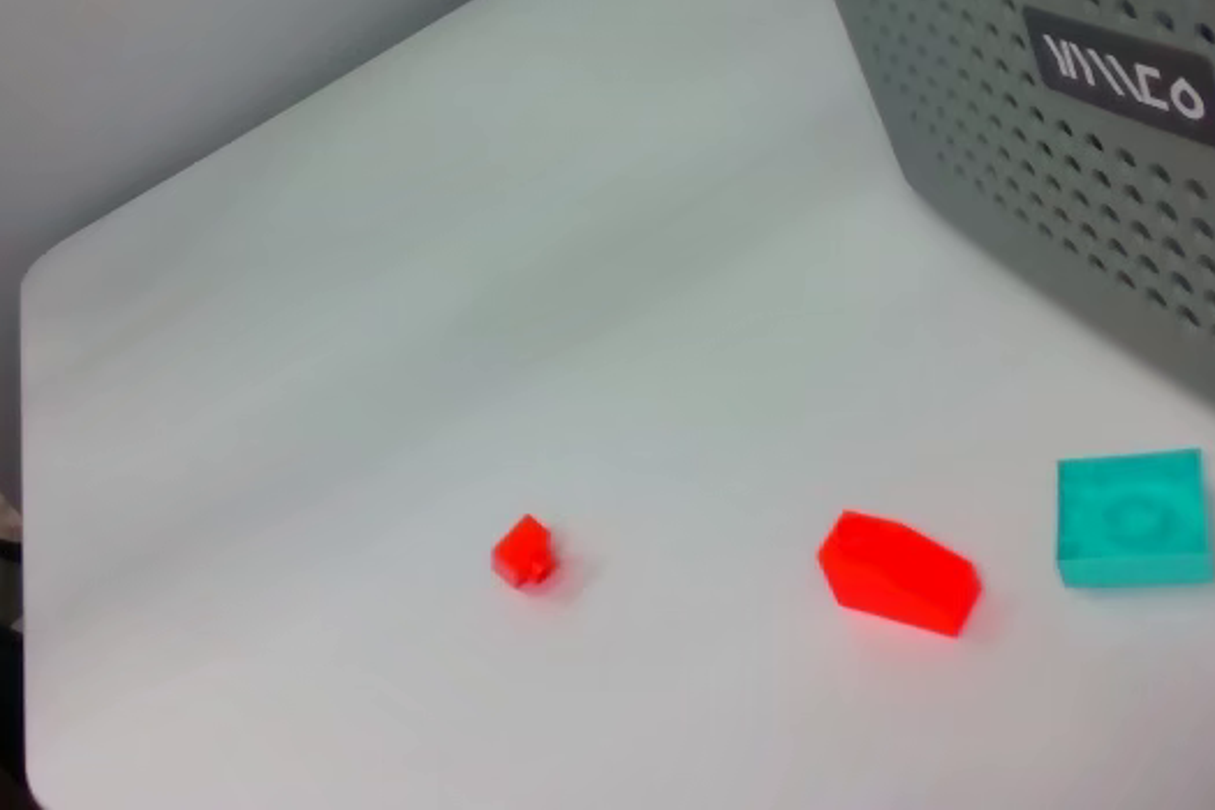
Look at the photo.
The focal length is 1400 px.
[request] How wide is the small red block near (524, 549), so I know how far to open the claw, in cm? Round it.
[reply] 2 cm
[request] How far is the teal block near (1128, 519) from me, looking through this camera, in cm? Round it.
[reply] 32 cm
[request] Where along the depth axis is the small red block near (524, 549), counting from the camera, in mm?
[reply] 389 mm
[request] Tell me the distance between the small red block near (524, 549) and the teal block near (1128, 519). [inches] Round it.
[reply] 6 in
